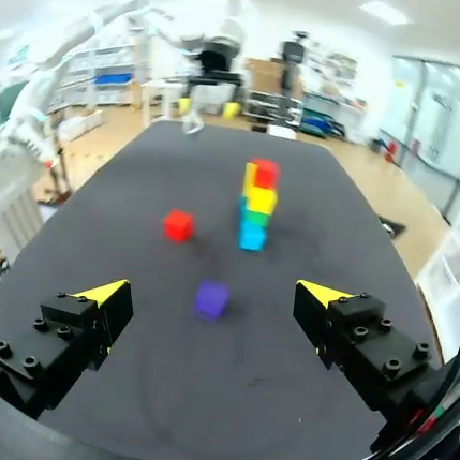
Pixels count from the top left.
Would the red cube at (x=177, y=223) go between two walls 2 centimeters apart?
Nope.
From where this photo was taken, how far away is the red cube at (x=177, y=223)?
About 31.7 centimeters.
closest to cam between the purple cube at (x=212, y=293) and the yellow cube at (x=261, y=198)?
The purple cube.
